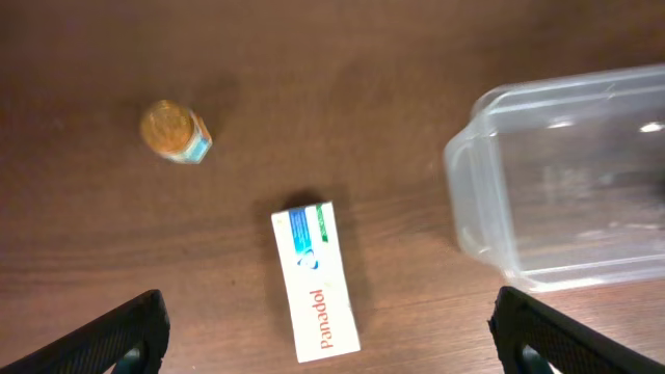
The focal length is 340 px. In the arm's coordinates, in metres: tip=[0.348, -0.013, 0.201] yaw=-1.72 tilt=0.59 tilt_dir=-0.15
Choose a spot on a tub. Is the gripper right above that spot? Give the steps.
Tub: pixel (572, 178)
Going straight down, the gripper lands at: (331, 260)
Error right in the picture ≈ 0.224 m
Error up in the picture ≈ 0.075 m
Picture right, in the arm's axes = (cos(yaw), sin(yaw)) = (cos(-1.72), sin(-1.72)) = (-0.149, -0.989)
Picture up, in the arm's axes = (-sin(yaw), cos(yaw)) = (0.989, -0.149)
Move = error right · picture right + error up · picture up = 0.224 · (-0.149, -0.989) + 0.075 · (0.989, -0.149) = (0.041, -0.233) m
Goal = tip + move = (0.348, -0.013) + (0.041, -0.233) = (0.389, -0.246) m
Distance to move = √(0.041² + (-0.233)²) = 0.237 m
Lined up (within 0.02 m)? 0.237 ≥ 0.02, so no
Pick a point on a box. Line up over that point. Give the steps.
Box: pixel (315, 281)
Going straight down, the gripper lands at: (331, 260)
Error right in the picture ≈ -0.013 m
Error up in the picture ≈ -0.016 m
Picture right, in the arm's axes = (cos(yaw), sin(yaw)) = (cos(-1.72), sin(-1.72)) = (-0.149, -0.989)
Picture up, in the arm's axes = (-sin(yaw), cos(yaw)) = (0.989, -0.149)
Move = error right · picture right + error up · picture up = -0.013 · (-0.149, -0.989) + (-0.016) · (0.989, -0.149) = (-0.014, 0.015) m
Goal = tip + move = (0.348, -0.013) + (-0.014, 0.015) = (0.334, 0.002) m
Distance to move = √((-0.014)² + 0.015²) = 0.021 m
Lined up before moving (within 0.02 m)? 0.021 ≥ 0.02, so no
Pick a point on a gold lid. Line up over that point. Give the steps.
Gold lid: pixel (174, 132)
Going straight down, the gripper lands at: (331, 260)
Error right in the picture ≈ -0.122 m
Error up in the picture ≈ 0.096 m
Picture right, in the arm's axes = (cos(yaw), sin(yaw)) = (cos(-1.72), sin(-1.72)) = (-0.149, -0.989)
Picture up, in the arm's axes = (-sin(yaw), cos(yaw)) = (0.989, -0.149)
Move = error right · picture right + error up · picture up = -0.122 · (-0.149, -0.989) + 0.096 · (0.989, -0.149) = (0.113, 0.106) m
Goal = tip + move = (0.348, -0.013) + (0.113, 0.106) = (0.461, 0.093) m
Distance to move = √(0.113² + 0.106²) = 0.155 m
Lined up before moving (within 0.02 m)? 0.155 ≥ 0.02, so no
